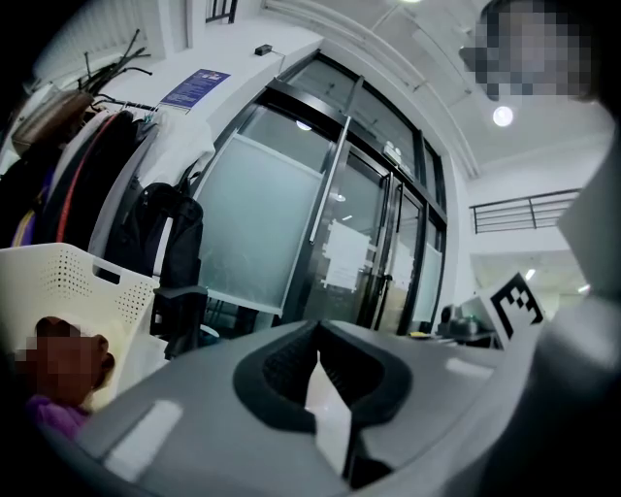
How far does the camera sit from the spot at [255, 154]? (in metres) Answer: The spot at [255, 154] lies at roughly 1.033 metres from the camera.
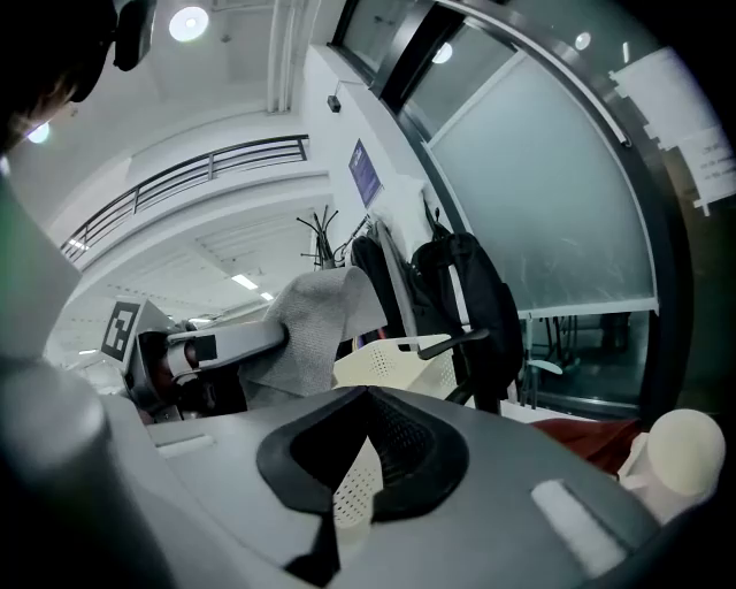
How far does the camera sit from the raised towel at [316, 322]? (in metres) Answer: The raised towel at [316, 322] lies at roughly 0.154 metres from the camera.
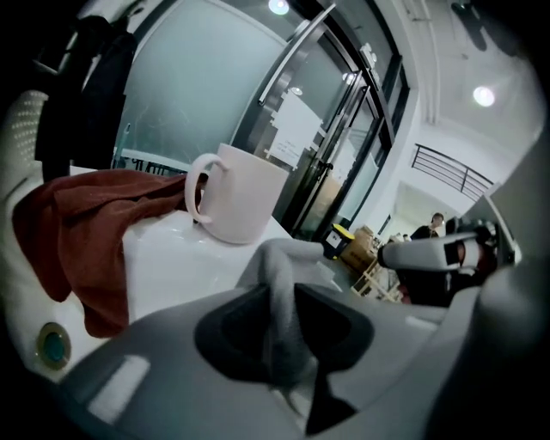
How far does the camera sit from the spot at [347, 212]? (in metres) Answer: The spot at [347, 212] lies at roughly 2.392 metres from the camera.
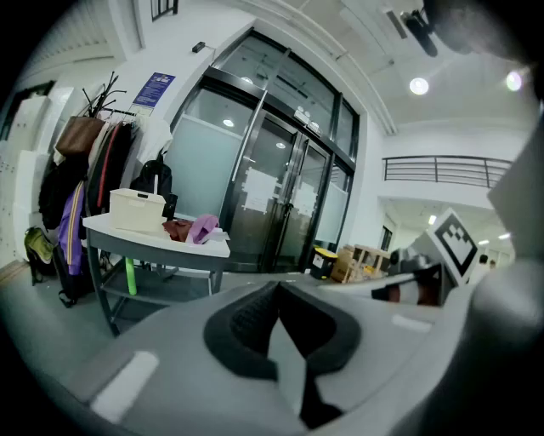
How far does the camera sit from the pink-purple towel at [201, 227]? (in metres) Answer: The pink-purple towel at [201, 227] lies at roughly 0.688 metres from the camera.
